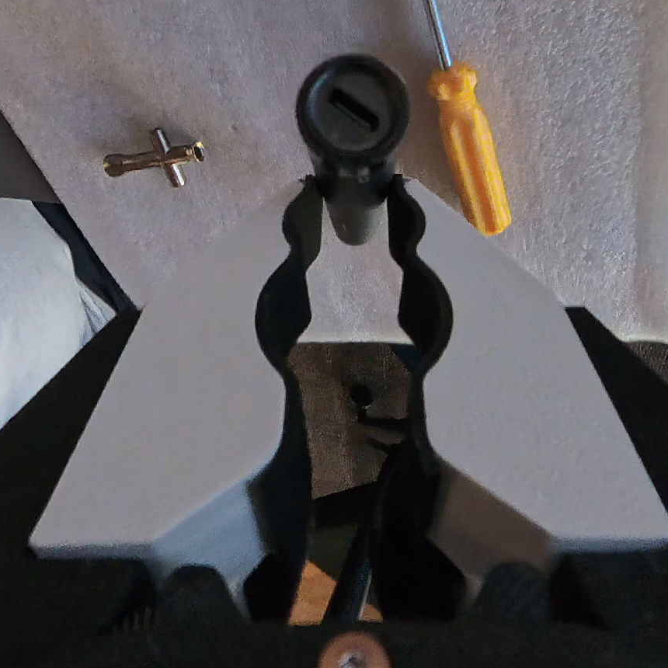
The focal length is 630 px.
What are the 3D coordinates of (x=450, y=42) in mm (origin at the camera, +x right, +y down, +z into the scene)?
(41, -102, 202)

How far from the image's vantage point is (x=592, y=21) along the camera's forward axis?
0.186m

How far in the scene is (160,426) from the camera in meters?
0.080

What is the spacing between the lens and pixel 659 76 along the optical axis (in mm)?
194

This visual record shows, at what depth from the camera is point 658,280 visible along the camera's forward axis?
0.839 feet

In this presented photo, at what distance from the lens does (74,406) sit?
8.3cm

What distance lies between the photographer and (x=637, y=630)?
6.0 cm

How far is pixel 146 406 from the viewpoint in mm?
82

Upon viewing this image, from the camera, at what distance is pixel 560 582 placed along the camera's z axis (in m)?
0.067

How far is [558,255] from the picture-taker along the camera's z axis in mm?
259
